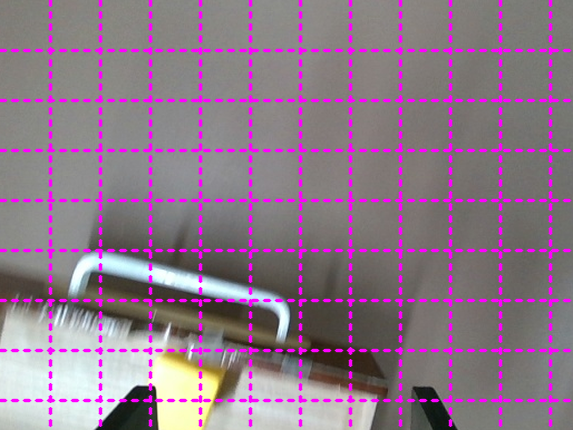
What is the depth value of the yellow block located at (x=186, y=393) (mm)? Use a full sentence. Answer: The yellow block located at (x=186, y=393) appears at a camera distance of 317 millimetres.
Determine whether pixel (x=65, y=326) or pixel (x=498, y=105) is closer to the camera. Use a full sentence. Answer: Between pixel (x=498, y=105) and pixel (x=65, y=326), the nearer to the camera turns out to be pixel (x=65, y=326).
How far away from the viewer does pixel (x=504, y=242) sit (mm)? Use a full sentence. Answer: The distance from the camera to pixel (x=504, y=242) is 465 millimetres.
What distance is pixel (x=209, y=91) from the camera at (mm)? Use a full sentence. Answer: The depth of pixel (x=209, y=91) is 465 millimetres.
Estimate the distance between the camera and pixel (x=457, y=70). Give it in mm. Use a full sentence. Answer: The camera depth at pixel (x=457, y=70) is 457 millimetres.
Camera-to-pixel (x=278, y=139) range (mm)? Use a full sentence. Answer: Looking through the camera, pixel (x=278, y=139) is about 466 millimetres away.
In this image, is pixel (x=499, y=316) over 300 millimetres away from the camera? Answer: yes
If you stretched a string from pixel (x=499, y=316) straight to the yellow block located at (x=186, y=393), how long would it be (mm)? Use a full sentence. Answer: A string stretched from pixel (x=499, y=316) to the yellow block located at (x=186, y=393) would measure 350 millimetres.
